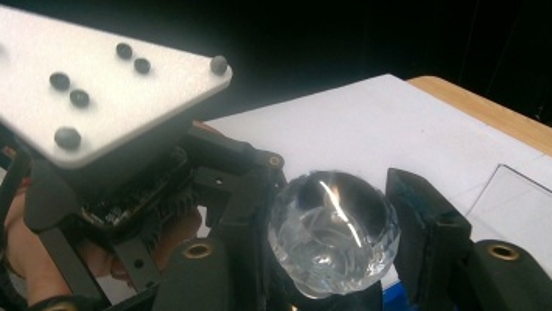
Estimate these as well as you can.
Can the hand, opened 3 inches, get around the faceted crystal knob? yes
